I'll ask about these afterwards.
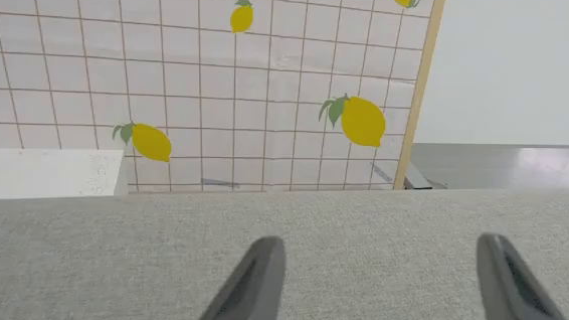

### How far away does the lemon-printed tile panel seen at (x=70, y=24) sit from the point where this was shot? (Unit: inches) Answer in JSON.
{"estimate_in": 27.8}

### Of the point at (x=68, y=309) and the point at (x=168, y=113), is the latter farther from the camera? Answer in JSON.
{"estimate": true}

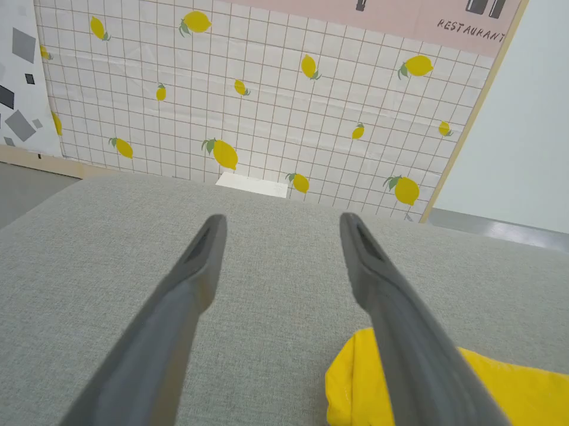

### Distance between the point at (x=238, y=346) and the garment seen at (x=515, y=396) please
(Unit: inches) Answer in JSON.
{"estimate_in": 7.8}

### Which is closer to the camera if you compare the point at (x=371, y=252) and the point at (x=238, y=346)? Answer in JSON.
{"estimate": "point at (x=371, y=252)"}

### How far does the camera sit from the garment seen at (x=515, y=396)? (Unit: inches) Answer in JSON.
{"estimate_in": 8.0}

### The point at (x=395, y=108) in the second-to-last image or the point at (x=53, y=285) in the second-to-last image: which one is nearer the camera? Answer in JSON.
{"estimate": "point at (x=53, y=285) in the second-to-last image"}

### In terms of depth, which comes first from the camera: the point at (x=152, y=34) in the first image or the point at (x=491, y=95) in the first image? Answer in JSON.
{"estimate": "point at (x=152, y=34) in the first image"}

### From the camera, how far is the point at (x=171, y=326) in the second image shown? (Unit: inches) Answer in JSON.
{"estimate_in": 2.7}

